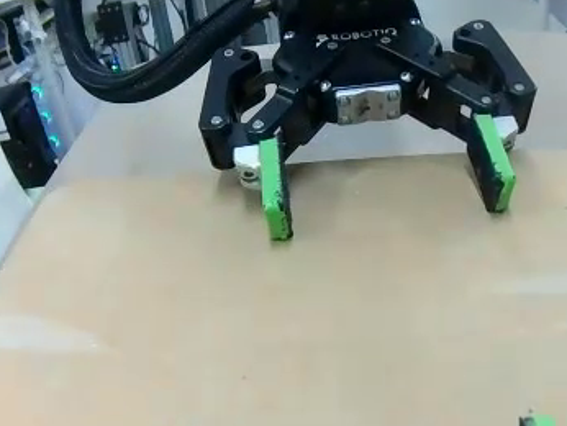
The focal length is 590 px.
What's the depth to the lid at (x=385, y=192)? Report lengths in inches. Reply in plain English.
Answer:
The camera is separated from the lid at (x=385, y=192) by 10.2in.
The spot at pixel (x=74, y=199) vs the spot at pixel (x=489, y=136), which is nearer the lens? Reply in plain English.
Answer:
Between the spot at pixel (x=74, y=199) and the spot at pixel (x=489, y=136), the one more in the foreground is the spot at pixel (x=489, y=136).
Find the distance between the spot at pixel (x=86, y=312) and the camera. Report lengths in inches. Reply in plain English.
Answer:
By my estimate, the spot at pixel (x=86, y=312) is 7.9in from the camera.
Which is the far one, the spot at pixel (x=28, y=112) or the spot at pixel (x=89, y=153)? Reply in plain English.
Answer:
Measured from the camera, the farther of the spot at pixel (x=28, y=112) and the spot at pixel (x=89, y=153) is the spot at pixel (x=28, y=112).
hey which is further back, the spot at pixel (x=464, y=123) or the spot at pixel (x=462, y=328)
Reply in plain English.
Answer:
Between the spot at pixel (x=464, y=123) and the spot at pixel (x=462, y=328), the object deeper in the scene is the spot at pixel (x=464, y=123).
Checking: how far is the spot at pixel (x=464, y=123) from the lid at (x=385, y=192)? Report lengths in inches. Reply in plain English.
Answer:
A string stretched from the spot at pixel (x=464, y=123) to the lid at (x=385, y=192) would measure 1.9in.
